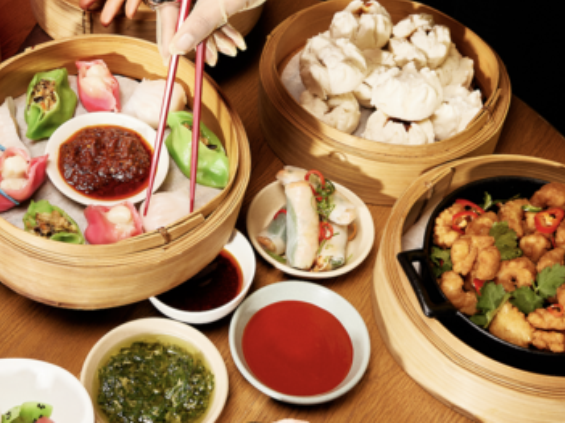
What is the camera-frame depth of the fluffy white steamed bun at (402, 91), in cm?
103.5
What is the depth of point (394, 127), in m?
1.04
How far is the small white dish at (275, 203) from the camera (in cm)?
100.7
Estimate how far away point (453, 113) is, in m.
1.05
